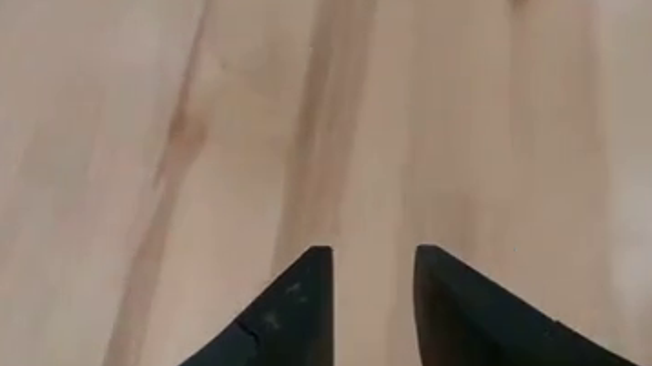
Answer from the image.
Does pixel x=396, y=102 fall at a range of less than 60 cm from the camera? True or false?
true
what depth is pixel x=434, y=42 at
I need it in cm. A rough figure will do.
28
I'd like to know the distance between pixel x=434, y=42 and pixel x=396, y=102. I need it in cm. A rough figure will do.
4
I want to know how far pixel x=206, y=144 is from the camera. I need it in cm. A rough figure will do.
23
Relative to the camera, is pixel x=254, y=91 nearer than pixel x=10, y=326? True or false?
false
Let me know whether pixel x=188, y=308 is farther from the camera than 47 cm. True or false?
false
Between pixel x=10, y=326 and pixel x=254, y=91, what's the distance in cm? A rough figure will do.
12
